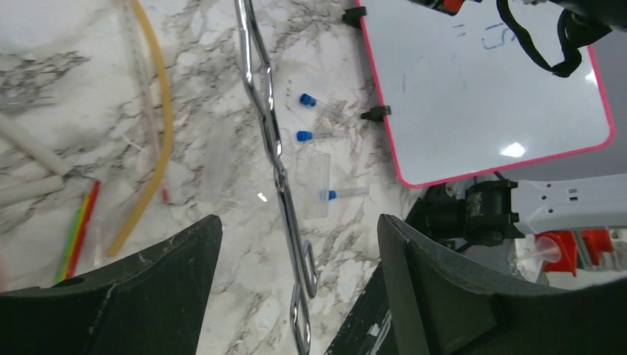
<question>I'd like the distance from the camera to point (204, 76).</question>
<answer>12.8 inches.</answer>
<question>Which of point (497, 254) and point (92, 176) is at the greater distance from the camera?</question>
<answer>Point (497, 254).</answer>
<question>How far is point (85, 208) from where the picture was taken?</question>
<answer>9.5 inches.</answer>
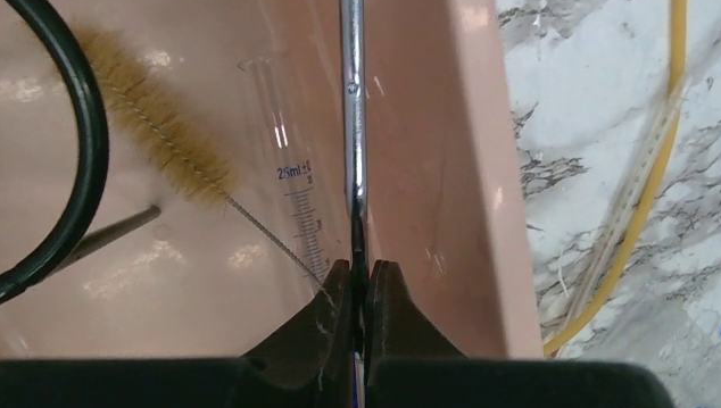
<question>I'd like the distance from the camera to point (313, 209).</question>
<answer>9.6 inches.</answer>
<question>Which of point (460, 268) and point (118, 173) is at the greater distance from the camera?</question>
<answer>Point (118, 173).</answer>
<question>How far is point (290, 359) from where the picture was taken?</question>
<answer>3.0 inches.</answer>
